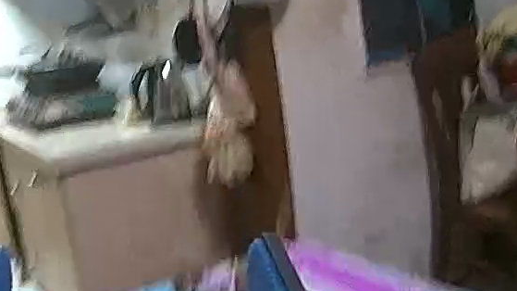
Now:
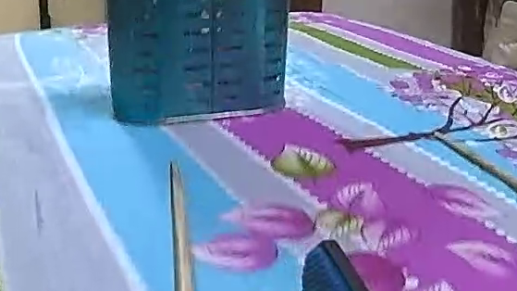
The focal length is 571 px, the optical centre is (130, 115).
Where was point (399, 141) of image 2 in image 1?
out of view
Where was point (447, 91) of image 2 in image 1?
out of view
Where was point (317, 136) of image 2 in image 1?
out of view
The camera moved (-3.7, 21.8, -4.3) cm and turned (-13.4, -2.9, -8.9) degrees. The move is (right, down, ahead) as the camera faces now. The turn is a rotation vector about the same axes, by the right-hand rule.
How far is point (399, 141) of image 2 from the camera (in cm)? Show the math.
Same point in image 1: out of view, so can't triangulate
Depth ≈ 38.2 cm
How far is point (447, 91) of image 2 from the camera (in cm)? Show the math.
Same point in image 1: out of view, so can't triangulate
Depth ≈ 48.1 cm
